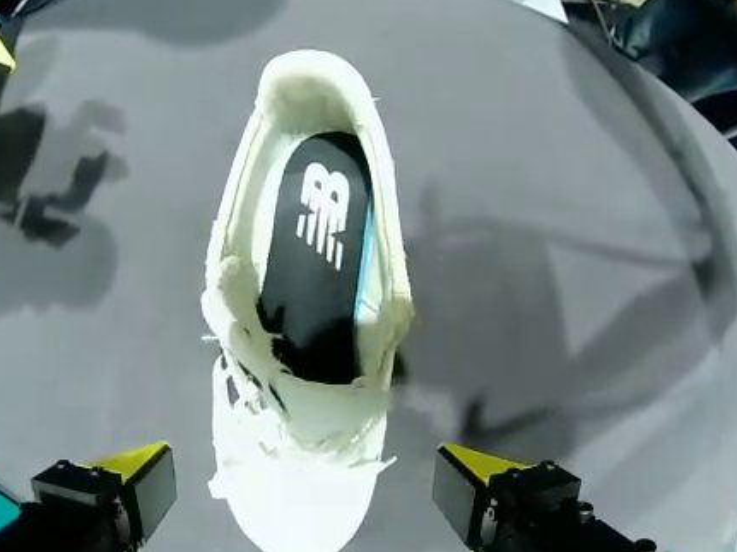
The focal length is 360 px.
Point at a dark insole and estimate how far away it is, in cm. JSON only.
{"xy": [320, 245], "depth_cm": 19.8}
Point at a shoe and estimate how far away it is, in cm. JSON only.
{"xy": [305, 303], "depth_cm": 20.0}
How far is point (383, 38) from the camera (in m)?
0.232
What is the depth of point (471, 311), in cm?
23.7
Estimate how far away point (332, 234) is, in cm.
19.7
